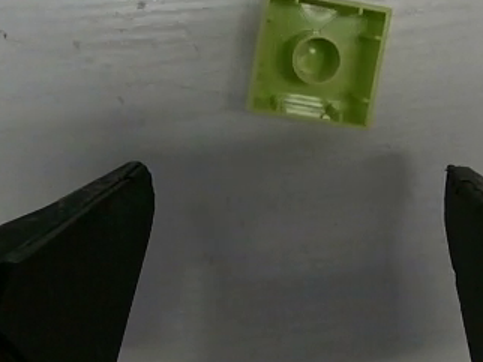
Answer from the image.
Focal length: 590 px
**Question:** how far left-right is the tiny lime cube at (x=320, y=47) relative to the hand
[mm]
**Answer:** right: 6 mm

**Question:** Along the approach vector, what's the offset from the TCP to the tiny lime cube at (x=320, y=47)? [mm]
**Answer:** 26 mm

